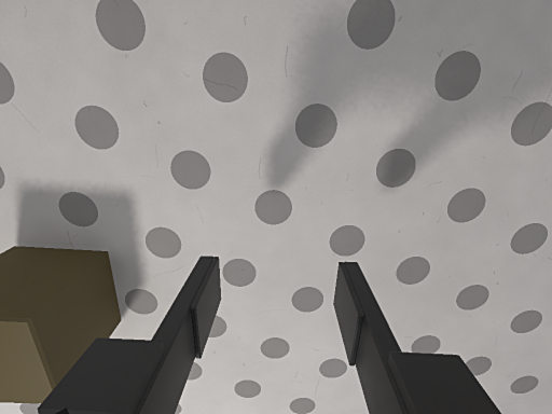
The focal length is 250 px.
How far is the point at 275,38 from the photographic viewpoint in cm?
11.7

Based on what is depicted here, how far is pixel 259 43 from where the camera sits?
0.12 metres

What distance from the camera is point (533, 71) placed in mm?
124

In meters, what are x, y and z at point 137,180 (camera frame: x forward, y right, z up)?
(0.142, -0.077, 0.015)

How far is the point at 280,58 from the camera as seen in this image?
12.1 cm

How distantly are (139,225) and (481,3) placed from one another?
20.5 centimetres

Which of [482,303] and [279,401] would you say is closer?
[482,303]

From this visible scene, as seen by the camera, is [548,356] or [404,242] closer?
[404,242]

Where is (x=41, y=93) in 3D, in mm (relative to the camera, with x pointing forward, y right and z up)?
(125, -115, 56)

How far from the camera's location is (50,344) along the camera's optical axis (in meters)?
0.12

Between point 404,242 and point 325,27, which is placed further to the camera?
point 404,242

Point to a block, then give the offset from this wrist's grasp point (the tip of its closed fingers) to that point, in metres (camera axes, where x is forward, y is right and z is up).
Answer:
(51, 316), offset (0.010, -0.105, -0.019)

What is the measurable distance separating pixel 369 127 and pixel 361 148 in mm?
11

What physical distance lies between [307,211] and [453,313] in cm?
13.2

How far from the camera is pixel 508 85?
0.13 metres

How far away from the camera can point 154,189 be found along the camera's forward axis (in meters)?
0.14

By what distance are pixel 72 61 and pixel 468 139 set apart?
0.663 feet

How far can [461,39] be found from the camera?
0.12m
